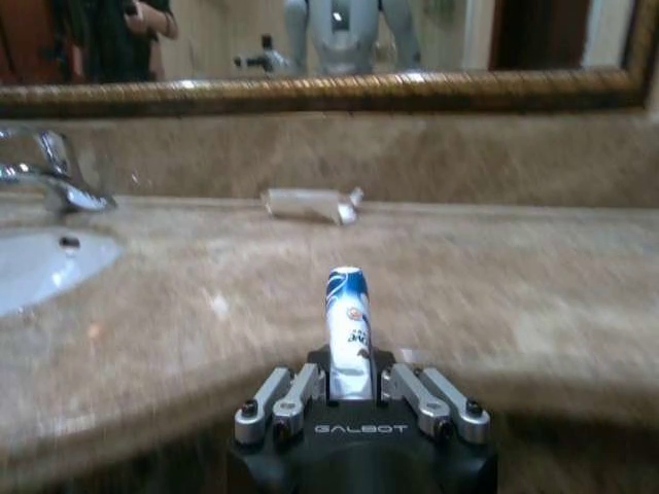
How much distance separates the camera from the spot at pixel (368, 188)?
64.9 centimetres

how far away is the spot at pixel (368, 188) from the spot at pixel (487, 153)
22.0 centimetres

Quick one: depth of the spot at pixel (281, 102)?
62.7 centimetres

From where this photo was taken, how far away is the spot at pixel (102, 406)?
26.6 centimetres

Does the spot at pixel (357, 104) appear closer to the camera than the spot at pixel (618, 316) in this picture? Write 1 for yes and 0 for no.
0

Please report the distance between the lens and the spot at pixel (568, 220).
55.8 centimetres

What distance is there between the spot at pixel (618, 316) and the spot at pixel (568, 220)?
25.4 centimetres

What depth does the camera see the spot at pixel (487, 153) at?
60.1 centimetres

